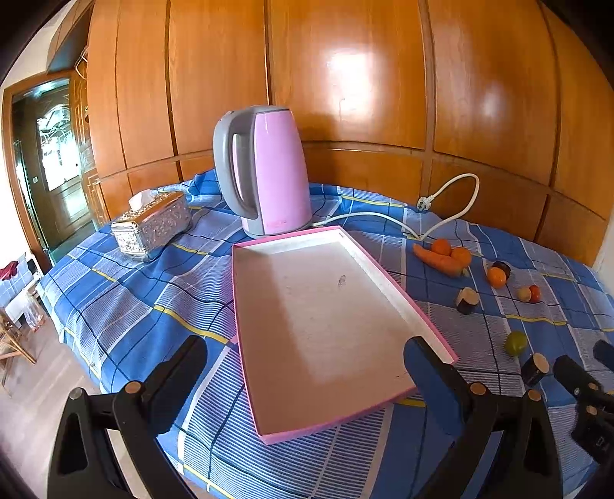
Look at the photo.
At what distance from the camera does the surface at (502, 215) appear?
43.6 centimeters.
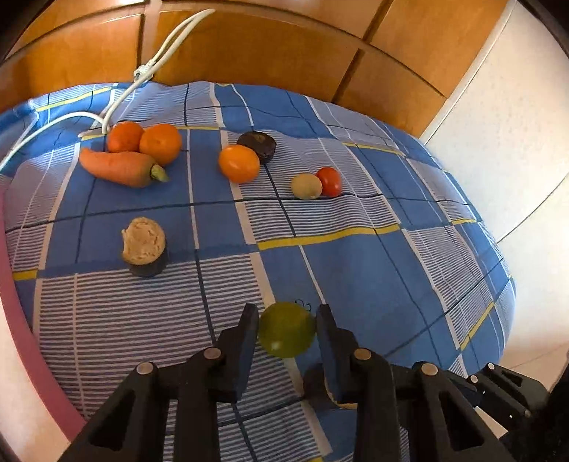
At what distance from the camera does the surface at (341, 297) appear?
15.9 centimeters.
